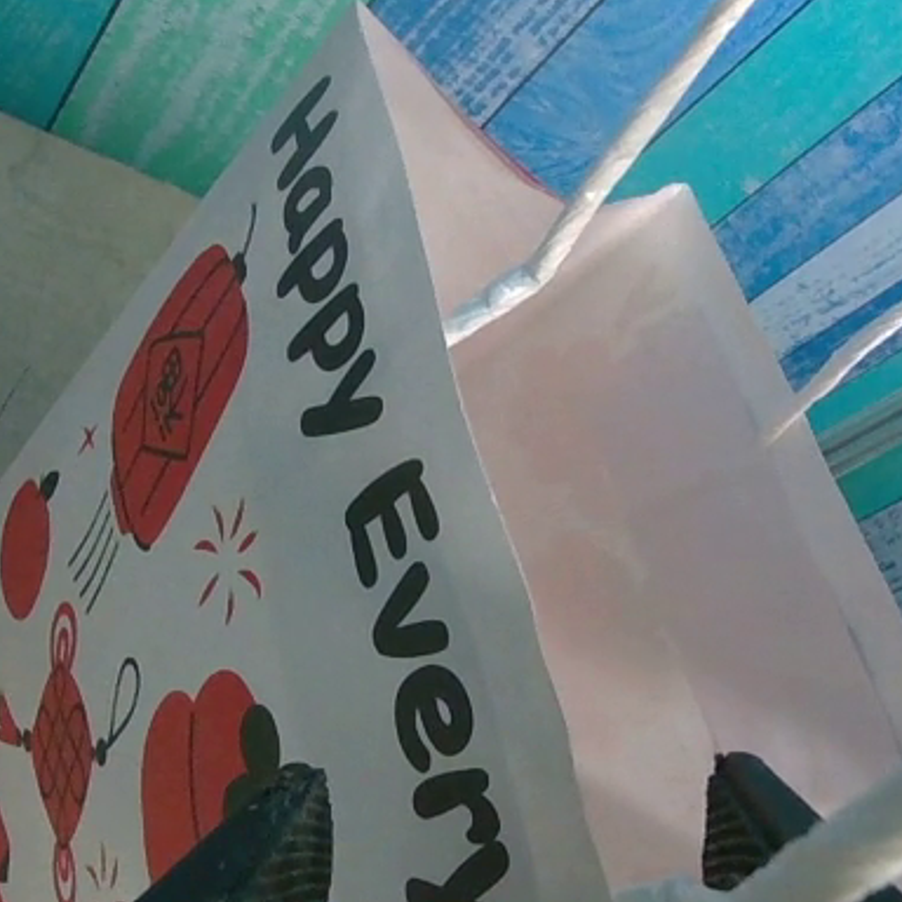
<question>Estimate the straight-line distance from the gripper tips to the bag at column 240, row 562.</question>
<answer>79 millimeters from the fingertips.</answer>
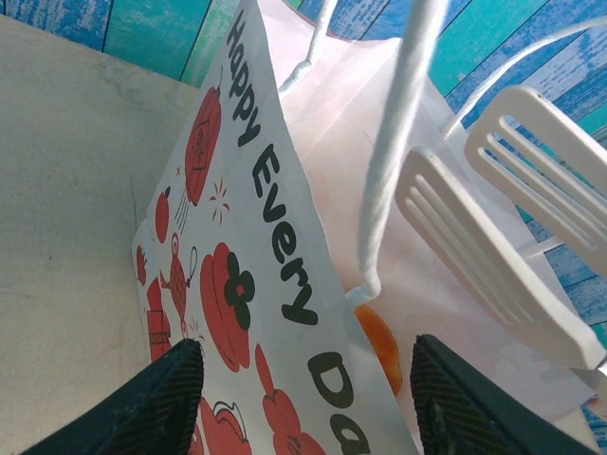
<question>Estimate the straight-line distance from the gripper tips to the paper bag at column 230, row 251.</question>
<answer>73 millimeters from the fingertips.</answer>
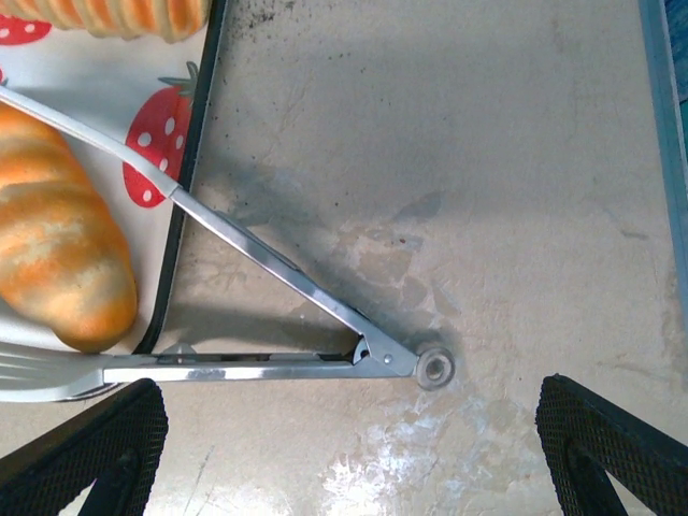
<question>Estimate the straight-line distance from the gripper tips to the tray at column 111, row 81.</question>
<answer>221 millimeters from the fingertips.</answer>
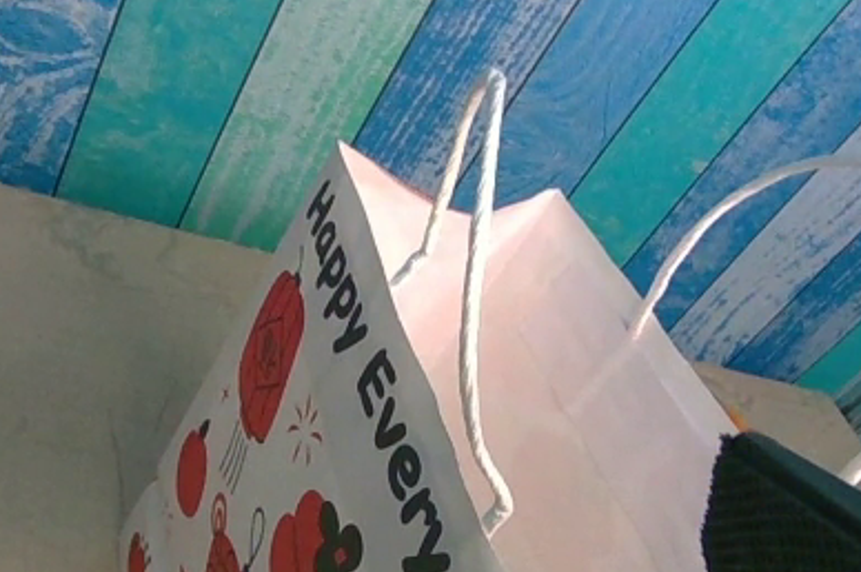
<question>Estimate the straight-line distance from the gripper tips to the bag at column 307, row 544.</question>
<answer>182 millimeters from the fingertips.</answer>
